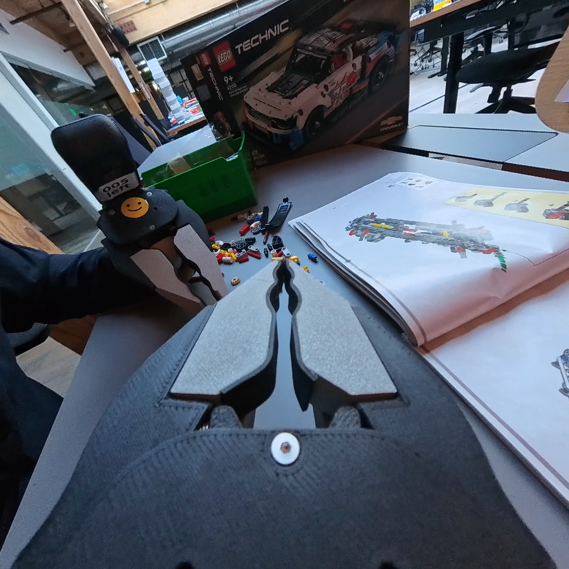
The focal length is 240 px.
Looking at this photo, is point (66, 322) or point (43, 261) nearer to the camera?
point (43, 261)

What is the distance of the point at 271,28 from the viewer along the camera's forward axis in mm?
463

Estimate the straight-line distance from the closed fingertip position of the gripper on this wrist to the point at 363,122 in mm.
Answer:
550

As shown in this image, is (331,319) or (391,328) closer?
(331,319)

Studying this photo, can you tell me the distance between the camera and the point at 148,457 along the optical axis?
4.8 centimetres

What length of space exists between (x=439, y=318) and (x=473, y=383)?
4.3 cm

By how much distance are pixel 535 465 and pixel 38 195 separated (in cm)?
551.2

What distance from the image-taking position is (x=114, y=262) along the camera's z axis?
0.223 metres

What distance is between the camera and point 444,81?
3448mm

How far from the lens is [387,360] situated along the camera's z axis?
2.93 inches

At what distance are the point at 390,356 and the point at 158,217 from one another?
0.817 feet

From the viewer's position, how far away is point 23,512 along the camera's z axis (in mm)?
181

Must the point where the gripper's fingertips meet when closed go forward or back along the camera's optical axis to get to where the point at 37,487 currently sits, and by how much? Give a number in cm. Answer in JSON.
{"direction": "forward", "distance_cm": 3.8}

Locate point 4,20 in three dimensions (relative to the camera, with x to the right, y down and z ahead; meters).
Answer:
(-4.325, -4.079, 3.681)

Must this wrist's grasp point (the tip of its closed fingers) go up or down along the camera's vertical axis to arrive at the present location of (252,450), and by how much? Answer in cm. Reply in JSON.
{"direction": "down", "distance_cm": 4.8}

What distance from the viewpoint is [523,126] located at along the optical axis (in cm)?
36.7

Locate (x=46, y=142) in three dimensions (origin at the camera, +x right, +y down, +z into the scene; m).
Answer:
(-3.409, -2.035, 3.426)

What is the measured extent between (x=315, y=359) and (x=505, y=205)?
27.0 centimetres

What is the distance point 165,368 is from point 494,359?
188 mm

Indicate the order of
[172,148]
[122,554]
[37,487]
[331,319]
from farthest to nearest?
1. [172,148]
2. [37,487]
3. [331,319]
4. [122,554]

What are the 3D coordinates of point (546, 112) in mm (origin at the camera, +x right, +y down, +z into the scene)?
(250, -164, 228)

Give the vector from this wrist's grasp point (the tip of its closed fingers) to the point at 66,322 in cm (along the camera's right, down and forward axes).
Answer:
(-75.3, 14.6, 67.4)

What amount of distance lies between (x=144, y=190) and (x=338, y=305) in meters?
0.253

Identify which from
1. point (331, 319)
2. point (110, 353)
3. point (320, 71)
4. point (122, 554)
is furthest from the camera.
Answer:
point (320, 71)

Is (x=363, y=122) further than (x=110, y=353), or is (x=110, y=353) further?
(x=363, y=122)

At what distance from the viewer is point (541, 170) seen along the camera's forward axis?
28.3 cm

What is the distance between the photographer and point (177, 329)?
279 millimetres
